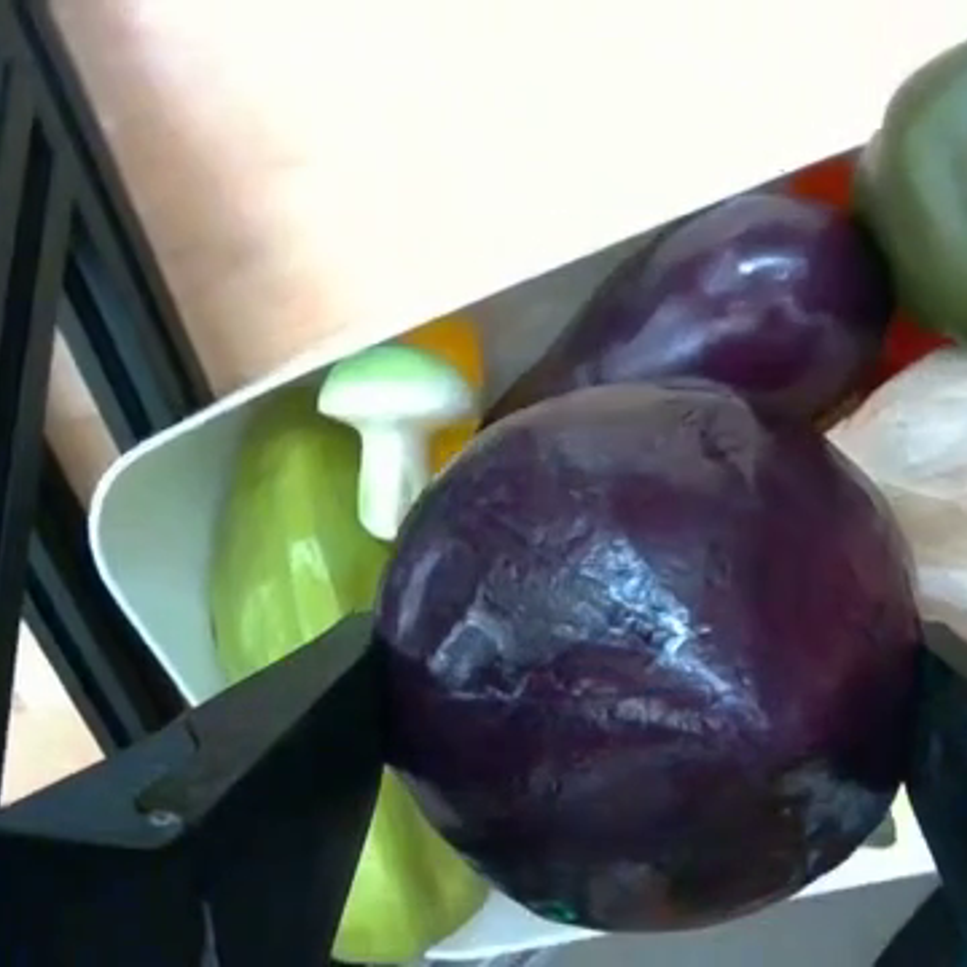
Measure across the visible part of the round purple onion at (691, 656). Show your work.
Actual span ~ 5.5 cm
Opposite edges: (388, 656), (914, 656)
Span in pixels = 914 - 388 = 526 px
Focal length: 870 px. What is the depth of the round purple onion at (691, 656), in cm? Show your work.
Distance from the camera = focal length * actual span / span in pixels = 870 * 5.5 / 526 = 9.1 cm
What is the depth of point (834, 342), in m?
0.14
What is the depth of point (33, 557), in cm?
24.4
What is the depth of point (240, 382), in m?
0.23
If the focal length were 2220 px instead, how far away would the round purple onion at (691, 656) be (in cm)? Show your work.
Distance from the camera = focal length * actual span / span in pixels = 2220 * 5.5 / 526 = 23.2 cm
